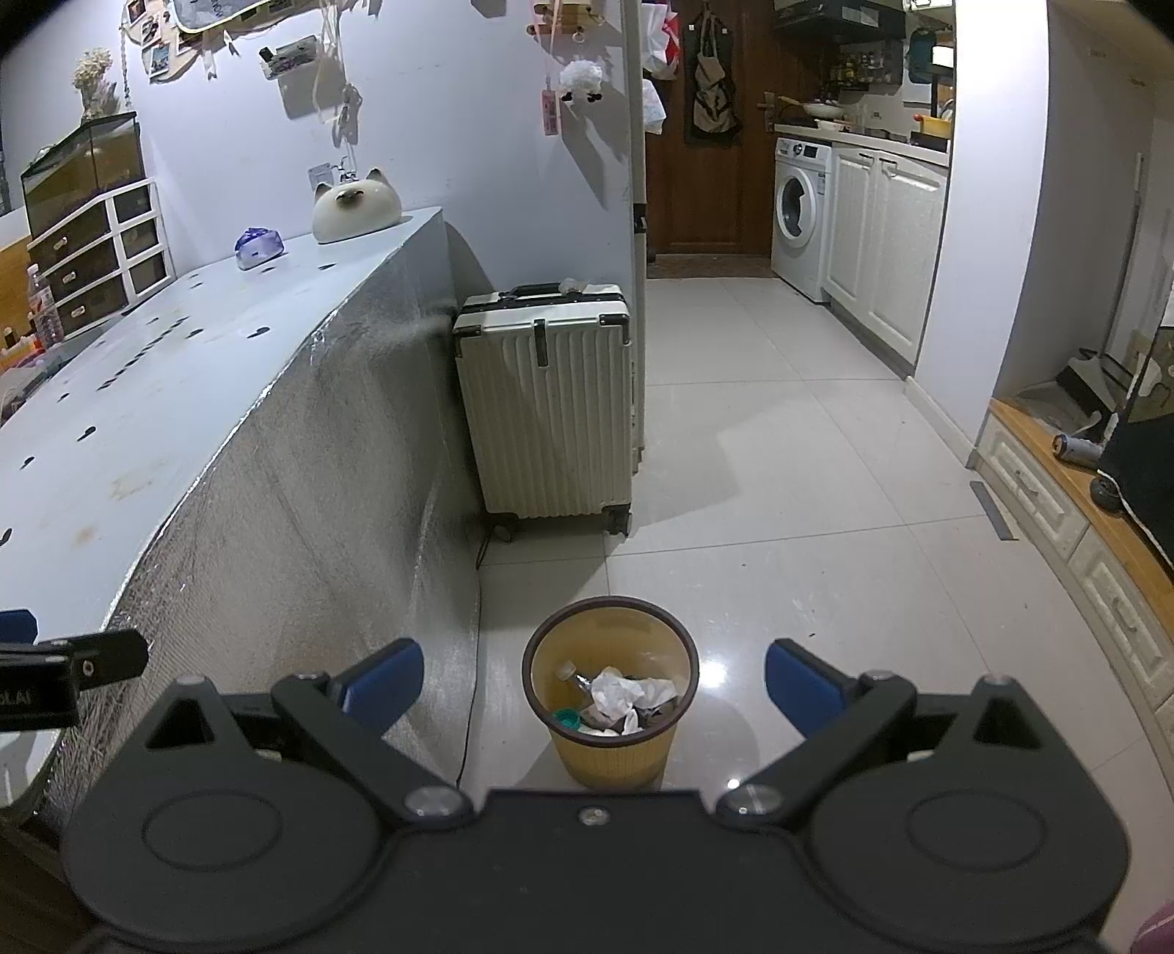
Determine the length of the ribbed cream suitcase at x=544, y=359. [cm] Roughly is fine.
Around 52 cm long.

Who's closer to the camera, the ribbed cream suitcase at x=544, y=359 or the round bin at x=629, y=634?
The round bin.

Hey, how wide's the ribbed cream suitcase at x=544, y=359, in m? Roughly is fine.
Just about 0.34 m.

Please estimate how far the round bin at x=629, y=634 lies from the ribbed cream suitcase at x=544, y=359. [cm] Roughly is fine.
Just about 53 cm.

